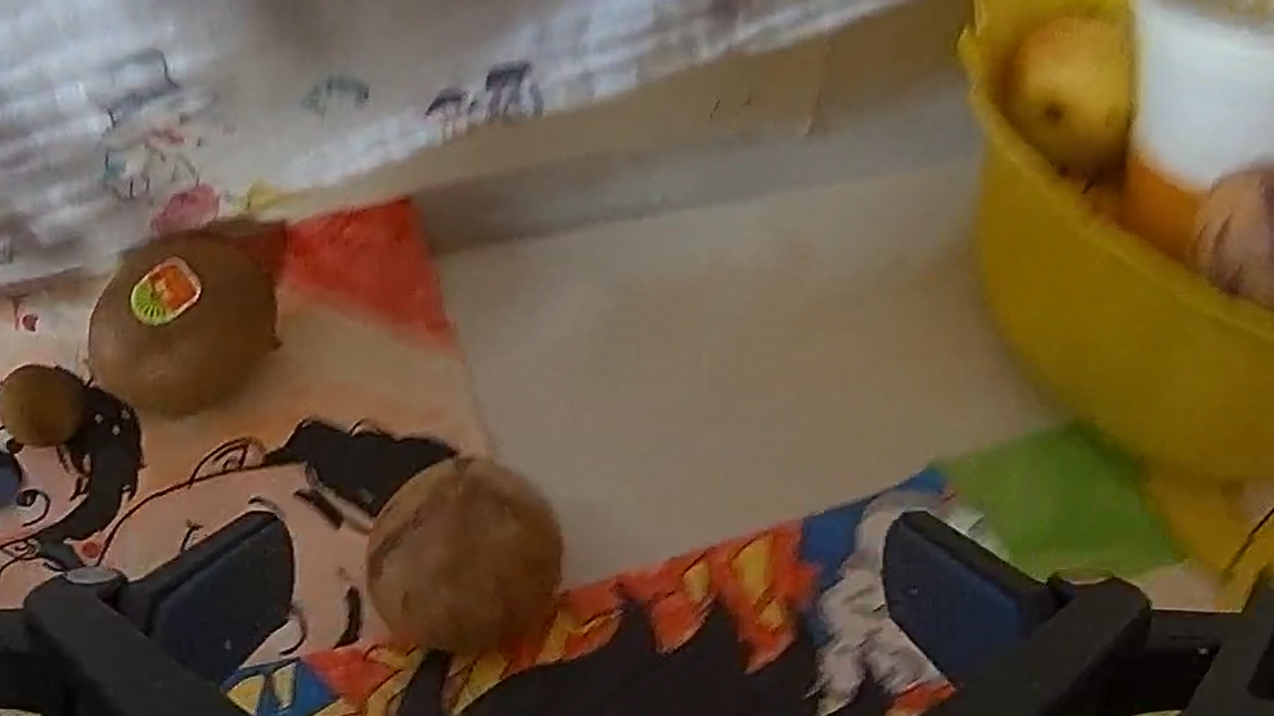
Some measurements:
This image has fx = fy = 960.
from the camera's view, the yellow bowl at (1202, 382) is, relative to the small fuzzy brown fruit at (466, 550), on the right.
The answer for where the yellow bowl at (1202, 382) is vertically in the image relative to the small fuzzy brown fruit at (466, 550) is up.
